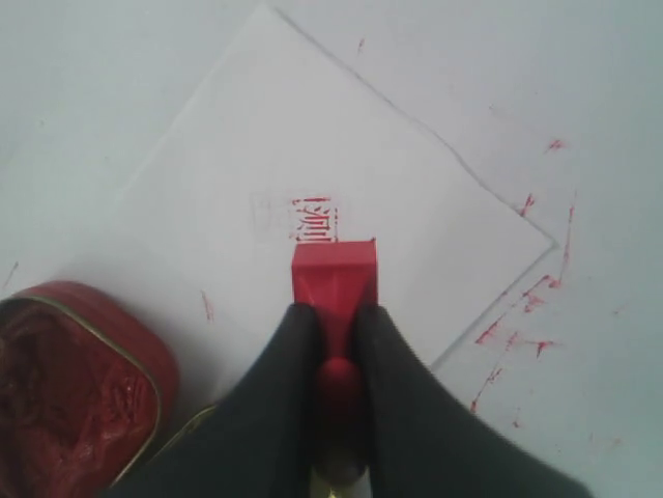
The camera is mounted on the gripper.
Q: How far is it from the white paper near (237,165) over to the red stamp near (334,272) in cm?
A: 10.2
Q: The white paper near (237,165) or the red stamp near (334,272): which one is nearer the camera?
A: red stamp
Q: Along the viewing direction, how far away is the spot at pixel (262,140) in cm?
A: 20.2
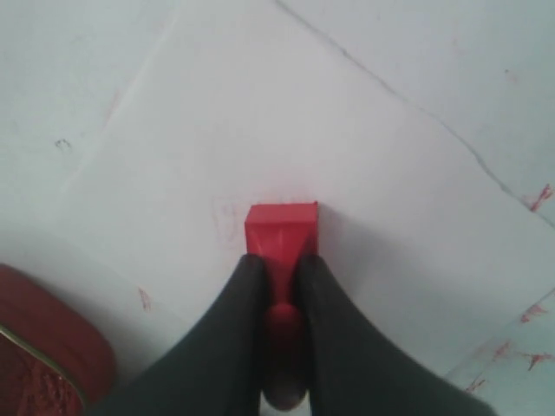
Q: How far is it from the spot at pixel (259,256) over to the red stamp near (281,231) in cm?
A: 0.9
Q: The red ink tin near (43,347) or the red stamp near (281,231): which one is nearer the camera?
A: red stamp
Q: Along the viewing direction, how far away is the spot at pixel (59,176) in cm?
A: 14.2
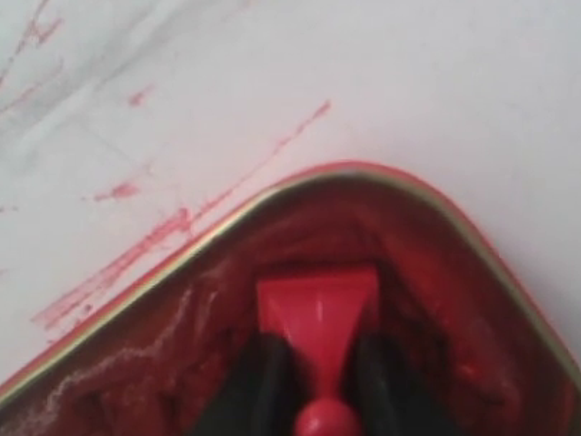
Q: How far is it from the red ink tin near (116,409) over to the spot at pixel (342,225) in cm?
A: 6.0
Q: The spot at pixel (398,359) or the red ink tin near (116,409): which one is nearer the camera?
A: spot at pixel (398,359)
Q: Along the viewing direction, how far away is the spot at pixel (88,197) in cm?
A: 14.6
